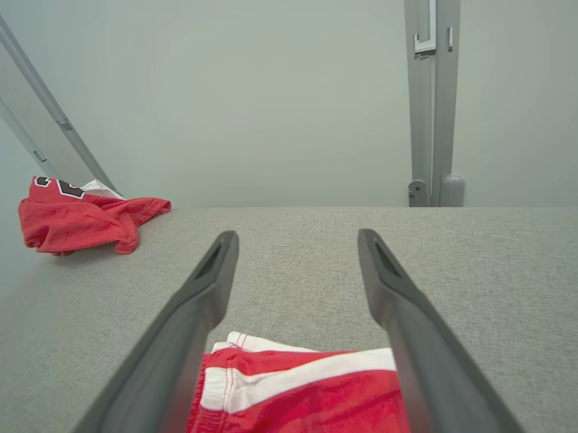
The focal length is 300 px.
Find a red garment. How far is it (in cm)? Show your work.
Location: (73, 220)
Opposite edges: (19, 209), (137, 232)
Size in pixels = sqrt((137 - 19)^2 + (232 - 209)^2) = 120 px
True size: about 16.8 cm
Distance from the camera = focal length * true size / size in pixels = 300 * 16.8 / 120 = 42.0 cm
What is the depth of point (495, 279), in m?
0.239
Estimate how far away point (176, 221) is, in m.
0.479
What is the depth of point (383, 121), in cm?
56.4
